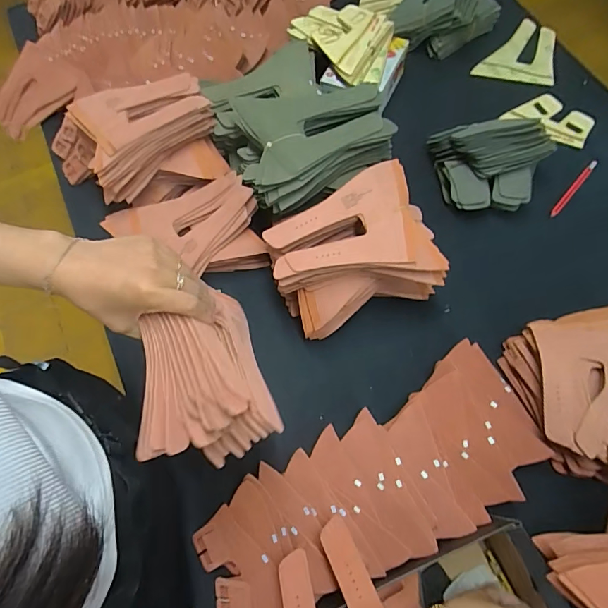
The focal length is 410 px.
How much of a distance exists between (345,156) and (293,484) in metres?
0.422

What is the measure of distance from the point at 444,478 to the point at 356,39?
70.7 cm

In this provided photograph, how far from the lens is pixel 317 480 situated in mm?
486

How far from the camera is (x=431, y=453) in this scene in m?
0.496

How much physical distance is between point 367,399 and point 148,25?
2.716 ft

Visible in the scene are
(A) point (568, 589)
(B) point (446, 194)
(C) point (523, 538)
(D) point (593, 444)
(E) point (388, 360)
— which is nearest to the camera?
(A) point (568, 589)

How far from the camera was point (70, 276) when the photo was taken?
1.137ft

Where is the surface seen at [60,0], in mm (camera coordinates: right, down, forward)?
(-481, -599, 818)

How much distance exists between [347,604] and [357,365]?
28.4cm

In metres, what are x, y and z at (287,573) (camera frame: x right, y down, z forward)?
(-0.016, 0.265, 0.409)

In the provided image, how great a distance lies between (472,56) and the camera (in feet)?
2.645

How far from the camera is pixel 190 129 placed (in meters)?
0.612

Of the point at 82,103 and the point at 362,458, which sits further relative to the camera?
the point at 82,103

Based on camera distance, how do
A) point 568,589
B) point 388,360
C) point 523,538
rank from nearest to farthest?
point 568,589
point 523,538
point 388,360

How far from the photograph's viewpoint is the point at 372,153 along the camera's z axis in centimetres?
58.4

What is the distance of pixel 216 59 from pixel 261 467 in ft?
2.147

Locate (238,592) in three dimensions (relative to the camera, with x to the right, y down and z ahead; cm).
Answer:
(-7.5, 33.3, 47.8)

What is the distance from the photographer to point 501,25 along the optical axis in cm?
81.3

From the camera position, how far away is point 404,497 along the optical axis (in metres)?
0.477

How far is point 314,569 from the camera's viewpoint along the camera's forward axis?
0.447 meters

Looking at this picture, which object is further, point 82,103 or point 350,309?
point 82,103

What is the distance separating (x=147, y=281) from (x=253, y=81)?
480 millimetres

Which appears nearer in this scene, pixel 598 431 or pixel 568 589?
pixel 568 589
